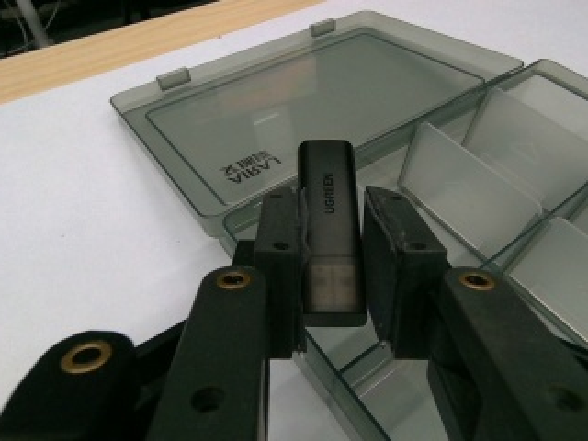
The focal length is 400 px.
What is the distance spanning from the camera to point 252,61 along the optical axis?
0.27 meters

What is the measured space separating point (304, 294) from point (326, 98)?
173mm

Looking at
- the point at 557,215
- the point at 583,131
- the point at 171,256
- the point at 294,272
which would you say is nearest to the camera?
the point at 294,272

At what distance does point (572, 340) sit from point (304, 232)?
12.5 centimetres

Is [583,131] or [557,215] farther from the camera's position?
[583,131]

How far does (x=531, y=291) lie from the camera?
0.16 meters

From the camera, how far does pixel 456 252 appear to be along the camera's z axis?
176 mm

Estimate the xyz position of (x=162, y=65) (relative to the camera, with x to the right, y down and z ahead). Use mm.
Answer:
(-89, -105, 272)

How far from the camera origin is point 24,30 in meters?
1.44

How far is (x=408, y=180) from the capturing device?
19.1cm

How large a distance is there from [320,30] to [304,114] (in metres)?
0.09

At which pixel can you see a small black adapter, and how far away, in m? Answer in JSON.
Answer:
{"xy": [329, 228], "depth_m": 0.106}

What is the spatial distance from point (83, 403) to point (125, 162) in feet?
0.59

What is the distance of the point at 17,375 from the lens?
0.475 feet

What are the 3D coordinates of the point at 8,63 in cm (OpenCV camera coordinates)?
(-20.9, -11.5, 29.5)

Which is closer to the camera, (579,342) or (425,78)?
(579,342)

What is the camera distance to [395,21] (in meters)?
0.28

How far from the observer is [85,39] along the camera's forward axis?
1.050 feet
